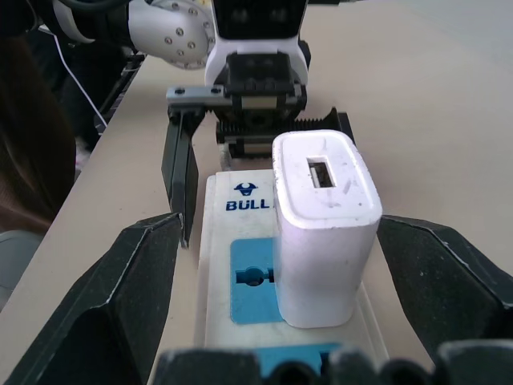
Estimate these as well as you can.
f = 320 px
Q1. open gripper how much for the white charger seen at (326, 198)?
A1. 2.4 cm

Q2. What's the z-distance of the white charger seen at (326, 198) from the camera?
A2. 8.2 cm

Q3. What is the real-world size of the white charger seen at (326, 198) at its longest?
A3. 6.2 cm

